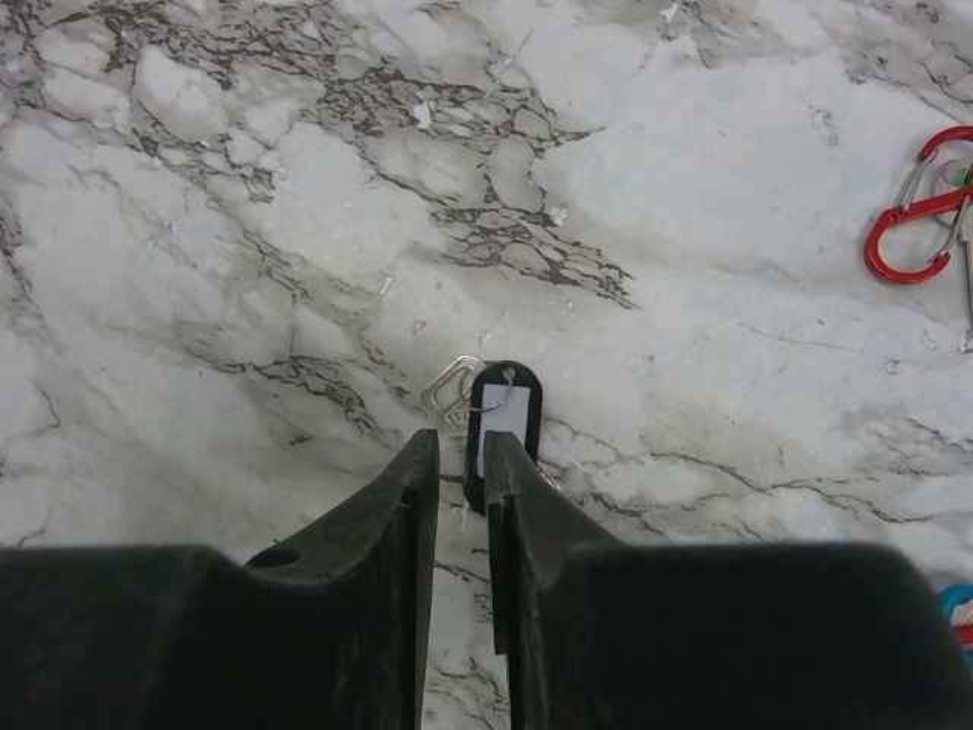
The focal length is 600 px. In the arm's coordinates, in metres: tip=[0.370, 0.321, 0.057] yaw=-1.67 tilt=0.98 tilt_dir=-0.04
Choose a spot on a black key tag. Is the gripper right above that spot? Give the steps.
Black key tag: pixel (508, 394)
Going straight down, the gripper lands at: (474, 438)
Gap right in the image ≈ 0.010 m
Gap up in the image ≈ 0.013 m
Image right, in the arm's axes = (cos(yaw), sin(yaw)) = (cos(-1.67), sin(-1.67)) = (-0.099, -0.995)
Image up, in the arm's axes = (-sin(yaw), cos(yaw)) = (0.995, -0.099)
Move = gap right × image right + gap up × image up = 0.010 × (-0.099, -0.995) + 0.013 × (0.995, -0.099) = (0.012, -0.011) m
New position = tip + move = (0.370, 0.321) + (0.012, -0.011) = (0.382, 0.310) m
Distance to move = √(0.012² + (-0.011)²) = 0.016 m
Lined up (within 0.02 m)? 0.016 < 0.02, so yes
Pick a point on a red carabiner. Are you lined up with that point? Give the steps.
Red carabiner: pixel (906, 212)
Going straight down, the gripper lands at: (474, 438)
Gap right in the image ≈ 0.129 m
Gap up in the image ≈ 0.066 m
Image right, in the arm's axes = (cos(yaw), sin(yaw)) = (cos(-1.67), sin(-1.67)) = (-0.099, -0.995)
Image up, in the arm's axes = (-sin(yaw), cos(yaw)) = (0.995, -0.099)
Move = gap right × image right + gap up × image up = 0.129 × (-0.099, -0.995) + 0.066 × (0.995, -0.099) = (0.053, -0.135) m
New position = tip + move = (0.370, 0.321) + (0.053, -0.135) = (0.423, 0.186) m
Distance to move = √(0.053² + (-0.135)²) = 0.145 m
Lined up (within 0.02 m)? 0.145 ≥ 0.02, so no
